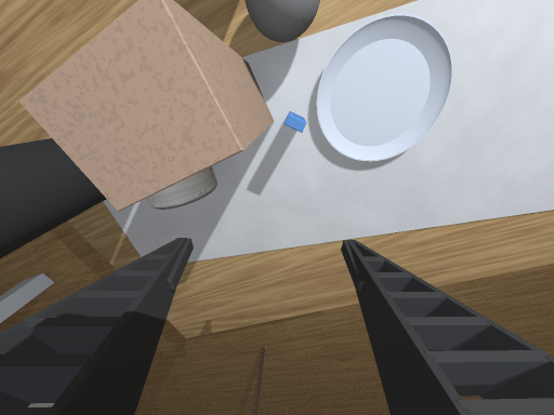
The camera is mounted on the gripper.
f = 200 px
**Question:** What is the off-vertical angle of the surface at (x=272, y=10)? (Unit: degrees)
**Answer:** Approximately 52°.

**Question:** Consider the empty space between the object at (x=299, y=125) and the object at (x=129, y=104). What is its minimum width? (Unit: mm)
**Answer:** Approximately 15 mm.

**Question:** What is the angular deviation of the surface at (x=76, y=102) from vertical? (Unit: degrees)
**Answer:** Approximately 90°.

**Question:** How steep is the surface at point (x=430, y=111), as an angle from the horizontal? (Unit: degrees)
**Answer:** Approximately 27°.

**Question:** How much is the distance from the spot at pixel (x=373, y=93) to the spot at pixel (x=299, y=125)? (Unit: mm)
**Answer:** Approximately 111 mm.

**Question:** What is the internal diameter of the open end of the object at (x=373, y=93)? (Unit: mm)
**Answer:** Approximately 138 mm.

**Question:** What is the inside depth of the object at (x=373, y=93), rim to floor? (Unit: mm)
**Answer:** Approximately 9 mm.

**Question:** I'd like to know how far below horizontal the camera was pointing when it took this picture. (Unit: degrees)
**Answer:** Approximately 62°.

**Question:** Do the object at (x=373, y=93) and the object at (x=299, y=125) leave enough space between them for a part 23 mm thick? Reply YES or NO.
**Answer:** NO.

